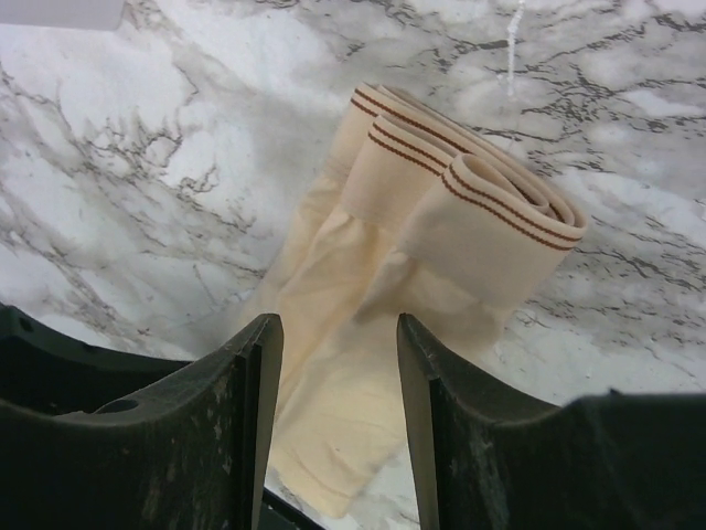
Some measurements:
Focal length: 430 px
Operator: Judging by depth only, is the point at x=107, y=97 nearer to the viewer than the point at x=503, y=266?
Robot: No.
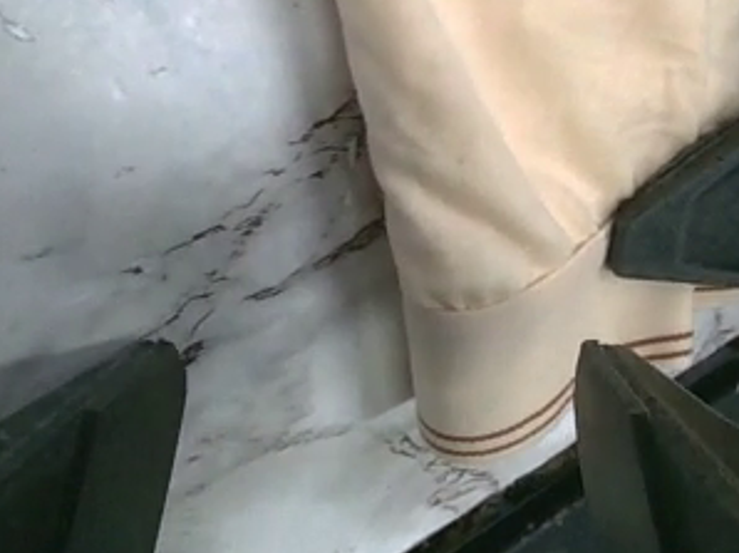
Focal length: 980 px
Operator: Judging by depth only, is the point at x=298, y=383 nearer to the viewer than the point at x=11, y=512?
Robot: No.
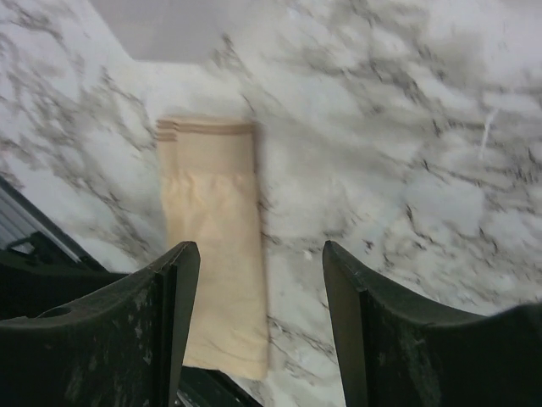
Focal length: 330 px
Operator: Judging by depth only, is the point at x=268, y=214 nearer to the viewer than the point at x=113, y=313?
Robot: No.
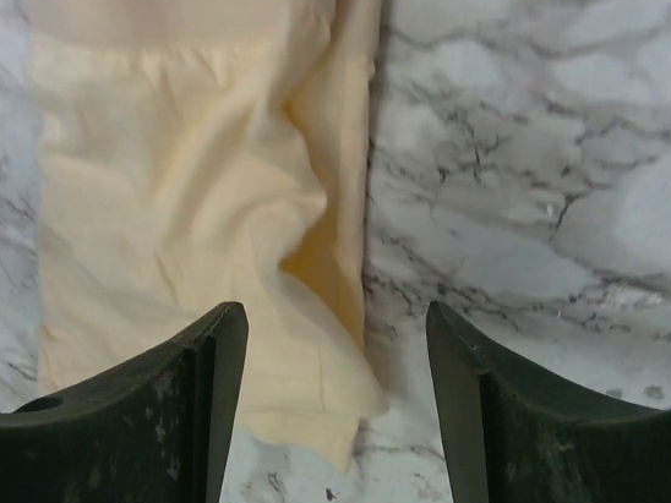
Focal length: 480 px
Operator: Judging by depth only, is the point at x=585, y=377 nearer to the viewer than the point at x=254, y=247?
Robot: Yes.
